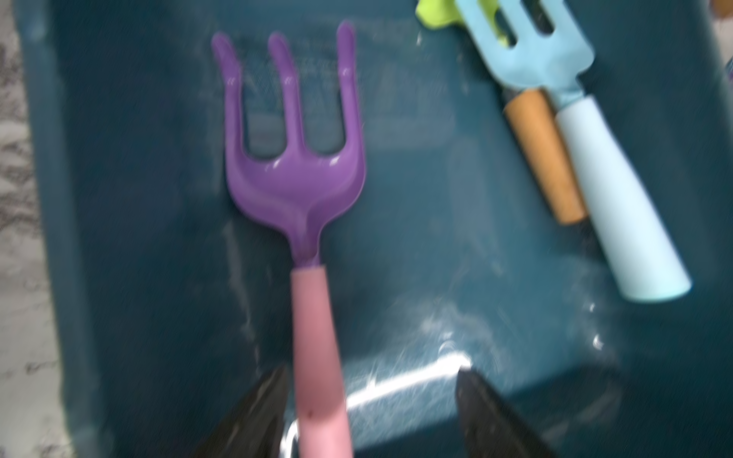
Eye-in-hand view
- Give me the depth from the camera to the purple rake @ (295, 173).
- 13.4 cm
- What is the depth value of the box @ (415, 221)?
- 15.2 cm
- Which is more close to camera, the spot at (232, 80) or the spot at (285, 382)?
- The spot at (285, 382)
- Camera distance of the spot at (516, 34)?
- 15.4 cm
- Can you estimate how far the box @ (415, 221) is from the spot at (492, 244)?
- 5.2 cm
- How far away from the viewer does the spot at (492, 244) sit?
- 16.0 cm
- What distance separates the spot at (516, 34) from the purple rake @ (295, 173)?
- 15.2 cm
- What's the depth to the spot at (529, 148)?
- 15.9 cm
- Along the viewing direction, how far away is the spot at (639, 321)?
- 14.9 cm
